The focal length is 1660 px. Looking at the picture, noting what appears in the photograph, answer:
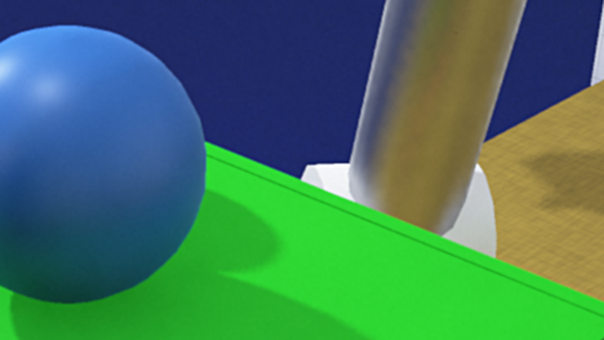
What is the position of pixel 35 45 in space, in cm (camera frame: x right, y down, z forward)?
(-6.1, -2.9, 38.3)

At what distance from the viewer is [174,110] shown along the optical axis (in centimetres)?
38.6

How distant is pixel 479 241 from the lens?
0.815 m

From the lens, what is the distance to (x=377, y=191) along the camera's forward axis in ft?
2.586

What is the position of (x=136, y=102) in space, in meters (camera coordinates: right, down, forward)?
(-0.038, -0.015, 0.378)

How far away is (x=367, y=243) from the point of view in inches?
17.56

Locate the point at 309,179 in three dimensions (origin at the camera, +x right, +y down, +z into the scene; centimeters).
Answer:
(0.4, 0.5, 84.1)

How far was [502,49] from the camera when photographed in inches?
28.62

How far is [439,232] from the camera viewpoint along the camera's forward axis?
0.806 metres

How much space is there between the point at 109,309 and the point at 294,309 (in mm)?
46

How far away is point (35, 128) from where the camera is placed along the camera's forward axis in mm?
370

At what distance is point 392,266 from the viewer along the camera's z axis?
436 mm

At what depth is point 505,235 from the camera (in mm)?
1123
